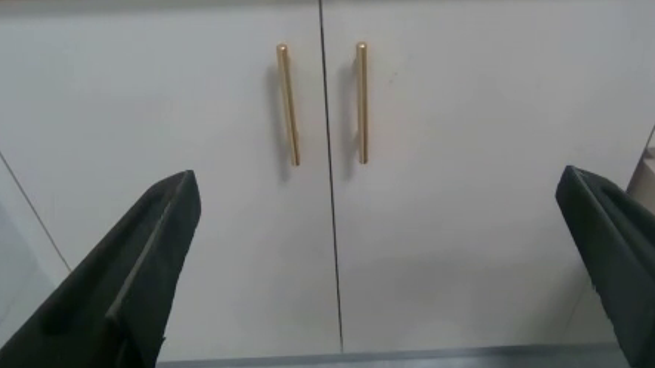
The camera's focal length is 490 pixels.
farther target (the point at (65, 12), the cabinet doors at (317, 157)) ... The cabinet doors at (317, 157)
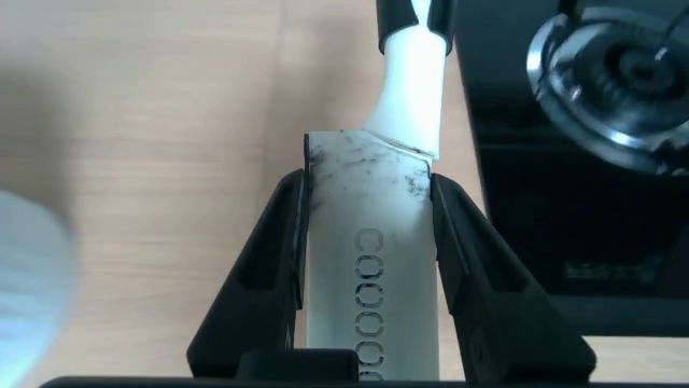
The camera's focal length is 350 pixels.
farther target (the point at (82, 148), the point at (665, 307)) ... The point at (82, 148)
